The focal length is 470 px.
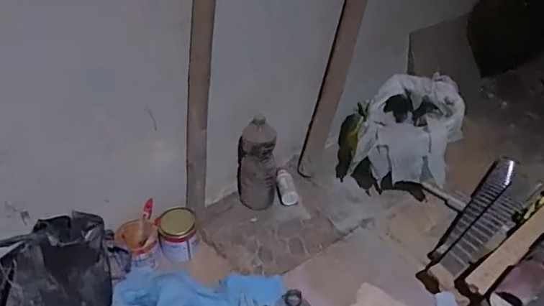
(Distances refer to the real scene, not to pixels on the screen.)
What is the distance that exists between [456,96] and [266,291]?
0.74m

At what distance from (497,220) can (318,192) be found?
51.4 centimetres

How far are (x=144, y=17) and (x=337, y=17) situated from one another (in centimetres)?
60.6

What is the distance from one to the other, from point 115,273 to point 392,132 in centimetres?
82.9

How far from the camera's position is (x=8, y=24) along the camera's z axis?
805 mm

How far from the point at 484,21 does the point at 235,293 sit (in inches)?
52.31

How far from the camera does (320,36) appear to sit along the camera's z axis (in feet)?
4.39

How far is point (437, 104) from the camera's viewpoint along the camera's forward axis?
1.35 metres

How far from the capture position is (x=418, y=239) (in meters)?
1.35

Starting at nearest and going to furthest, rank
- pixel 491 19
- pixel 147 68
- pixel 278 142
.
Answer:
pixel 147 68, pixel 278 142, pixel 491 19

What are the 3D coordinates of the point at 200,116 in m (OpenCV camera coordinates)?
(-0.183, -0.095, 1.213)

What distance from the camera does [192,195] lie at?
1.28m

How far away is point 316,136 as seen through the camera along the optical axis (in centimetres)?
151.2

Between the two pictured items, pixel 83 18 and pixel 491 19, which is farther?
pixel 491 19

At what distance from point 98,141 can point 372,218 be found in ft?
2.62

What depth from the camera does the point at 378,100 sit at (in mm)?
1388

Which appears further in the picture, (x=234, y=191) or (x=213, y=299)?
(x=234, y=191)

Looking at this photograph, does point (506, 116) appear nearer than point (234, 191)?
No

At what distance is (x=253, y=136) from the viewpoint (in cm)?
128.0

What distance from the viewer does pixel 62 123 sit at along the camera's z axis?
1.03 metres

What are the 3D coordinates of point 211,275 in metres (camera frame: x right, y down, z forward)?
(-0.160, 0.323, 1.248)

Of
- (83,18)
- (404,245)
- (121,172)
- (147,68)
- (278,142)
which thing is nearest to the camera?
(83,18)

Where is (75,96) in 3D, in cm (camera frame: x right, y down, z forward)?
(-41.6, -12.0, 100.6)
